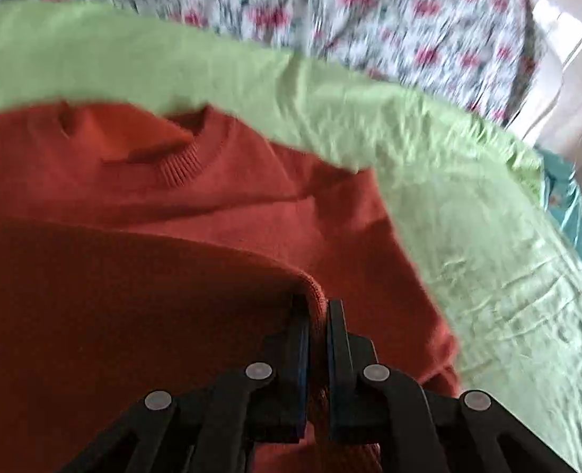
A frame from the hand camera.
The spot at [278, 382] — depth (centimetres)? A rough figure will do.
8
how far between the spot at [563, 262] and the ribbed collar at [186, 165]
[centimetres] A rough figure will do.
61
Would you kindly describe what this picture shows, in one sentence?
A dark gripper with round fasteners is at a reddish-brown garment that lies partly folded over on a pale green surface, with a floral-patterned cloth behind it.
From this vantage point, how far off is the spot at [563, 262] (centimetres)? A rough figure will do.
44
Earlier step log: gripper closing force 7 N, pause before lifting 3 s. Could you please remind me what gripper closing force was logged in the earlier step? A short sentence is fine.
The logged gripper closing force was 7 N.
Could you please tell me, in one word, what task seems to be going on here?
Folding
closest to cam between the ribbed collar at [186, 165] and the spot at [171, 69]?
ribbed collar at [186, 165]
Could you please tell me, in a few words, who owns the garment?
Sorry, the photo can't show that.
